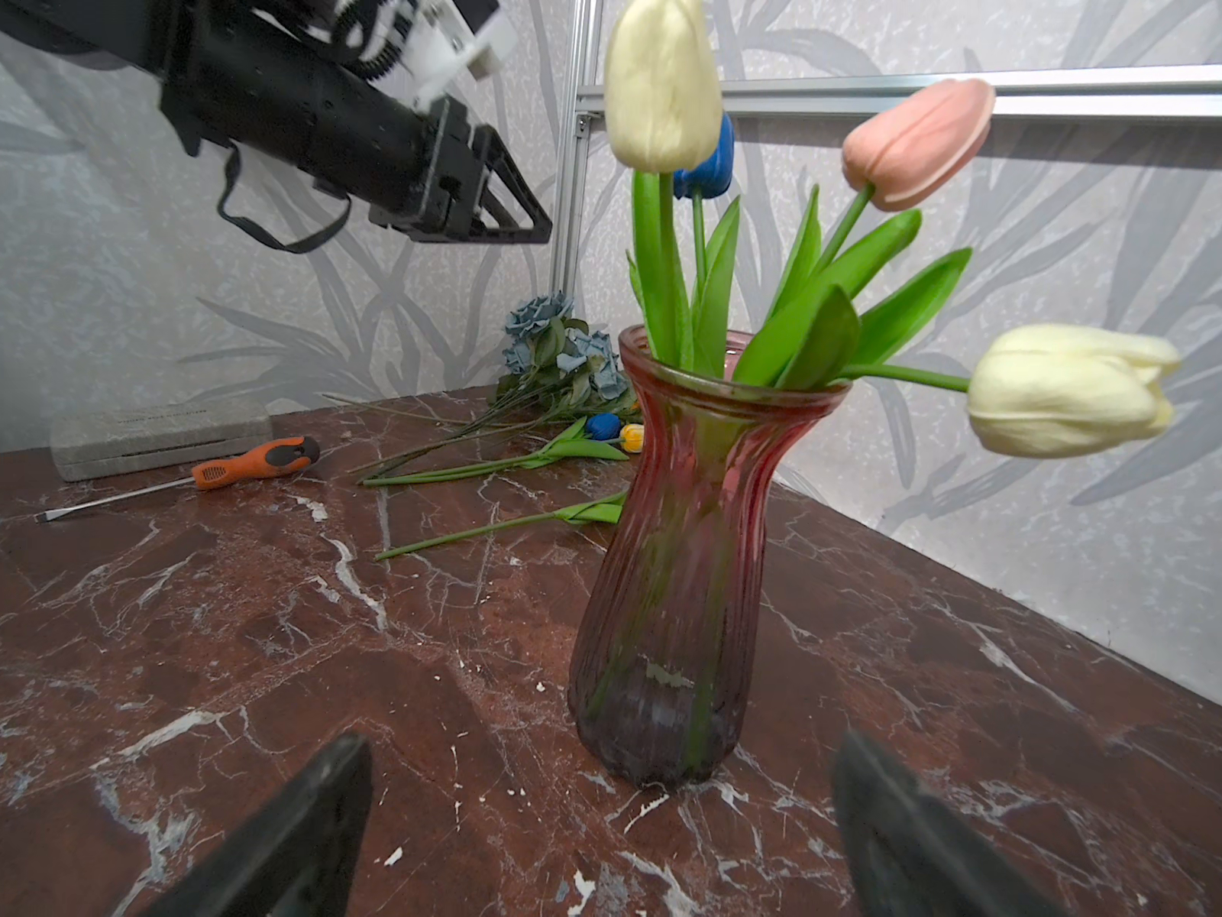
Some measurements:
<question>In a Ken Burns effect going from the cream tulip @ (1065, 393) to the vase, does the view drift right or left?</question>
<answer>left</answer>
<question>To move the view from the pink tulip @ (917, 141) over to the vase, should the camera pan right or left?</question>
<answer>left</answer>
